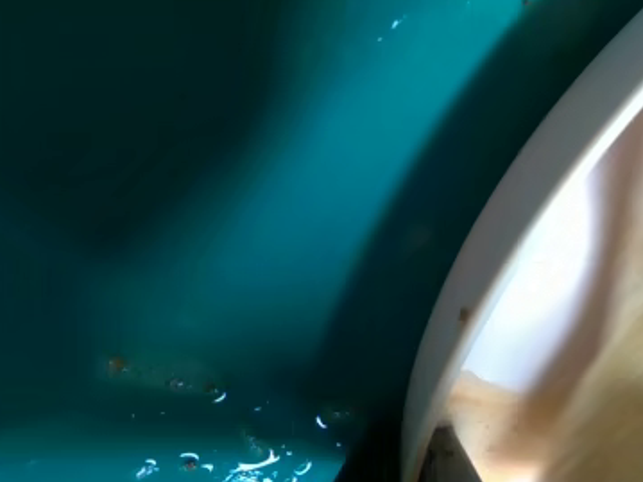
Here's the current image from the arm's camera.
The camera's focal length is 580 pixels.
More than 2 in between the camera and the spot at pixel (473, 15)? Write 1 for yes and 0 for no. 1
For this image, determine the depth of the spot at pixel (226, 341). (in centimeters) 8.3 cm
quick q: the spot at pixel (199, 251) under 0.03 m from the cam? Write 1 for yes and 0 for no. 0
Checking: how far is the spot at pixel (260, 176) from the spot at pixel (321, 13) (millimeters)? 20 mm
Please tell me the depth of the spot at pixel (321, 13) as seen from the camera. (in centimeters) 6.4 cm
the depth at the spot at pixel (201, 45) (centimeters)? 6.4 cm
